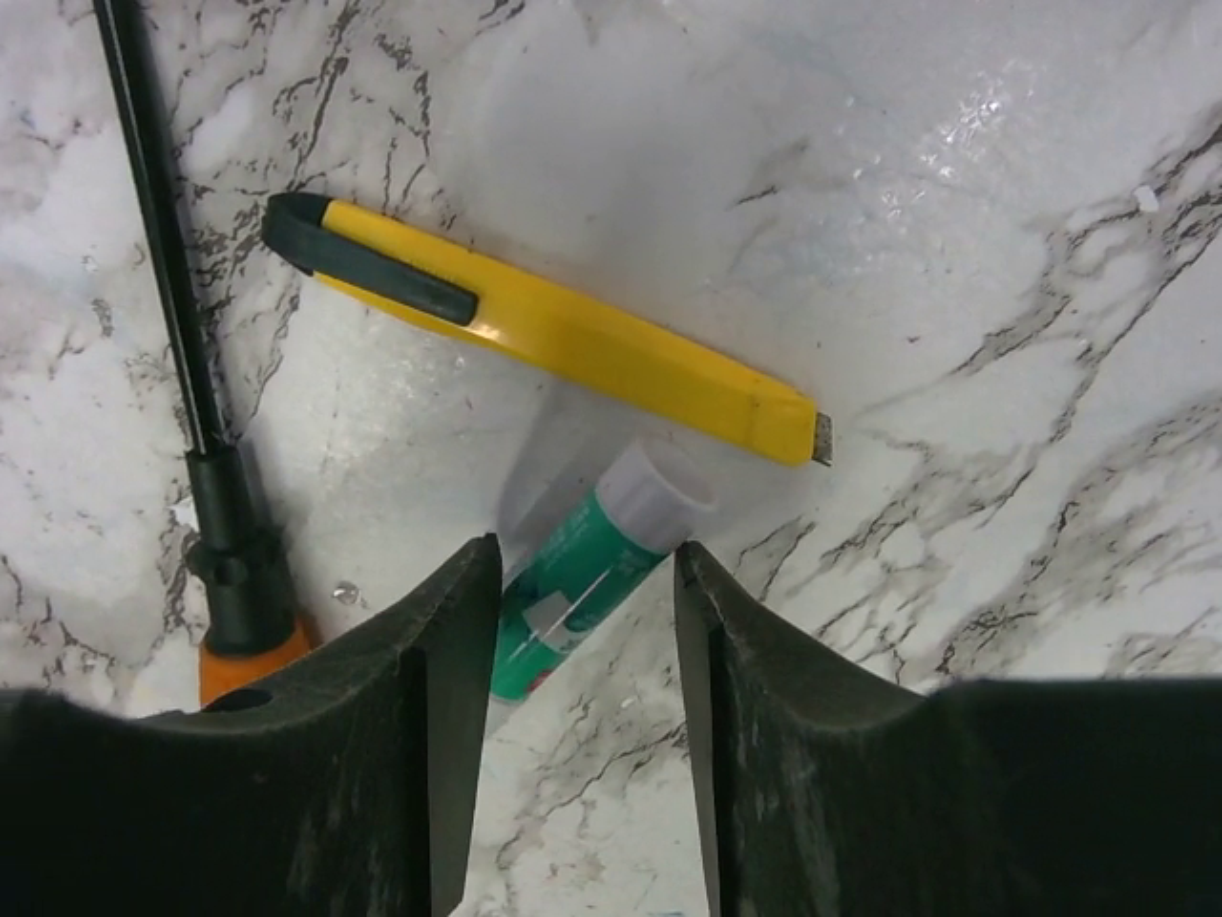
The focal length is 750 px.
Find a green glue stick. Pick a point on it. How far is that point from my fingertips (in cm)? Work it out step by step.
Where the fingertips would meet: pixel (587, 562), depth: about 14.9 cm
Green glue stick: pixel (652, 497), depth: about 13.4 cm
Forward = object depth - fingertip depth = 13.4 - 14.9 = -1.5 cm
Right of the fingertips: about 1.2 cm
Down from the fingertips: about -1.3 cm
Total distance = sqrt(forward^2 + right^2 + down^2) = sqrt((-1.5)^2 + 1.2^2 + (-1.3)^2) = 2.3 cm
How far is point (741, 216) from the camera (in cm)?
12.7
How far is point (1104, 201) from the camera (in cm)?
12.2
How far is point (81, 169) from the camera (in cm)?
12.9
